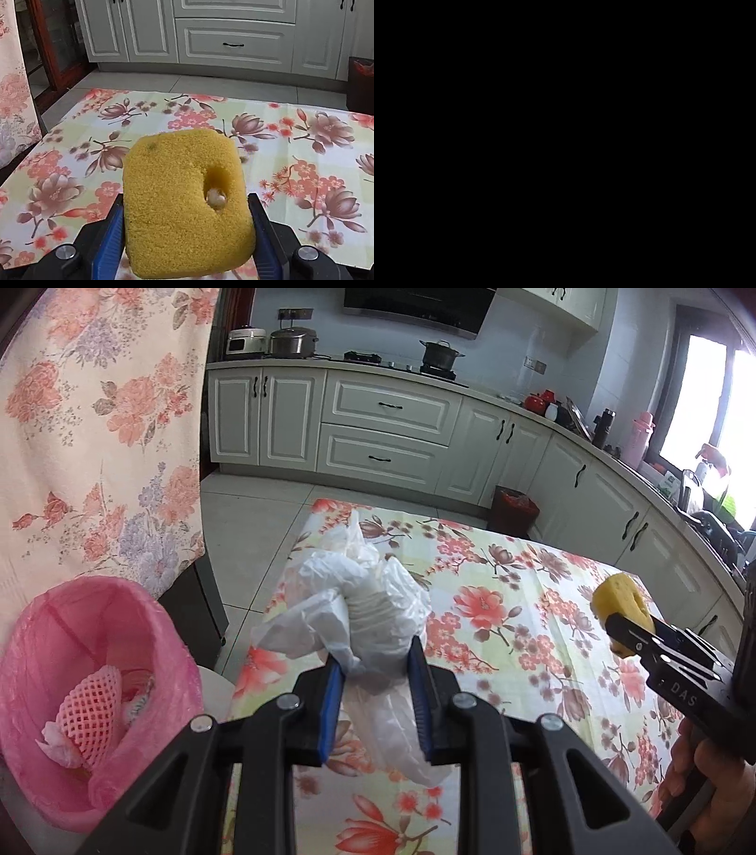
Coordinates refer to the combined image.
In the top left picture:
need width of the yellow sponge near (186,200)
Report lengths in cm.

5.0 cm, roughly.

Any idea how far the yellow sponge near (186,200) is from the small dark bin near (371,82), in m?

Roughly 1.492 m in a straight line.

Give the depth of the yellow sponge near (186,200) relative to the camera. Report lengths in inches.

Approximately 4.2 in.

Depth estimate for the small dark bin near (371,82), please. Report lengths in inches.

46.7 in, roughly.

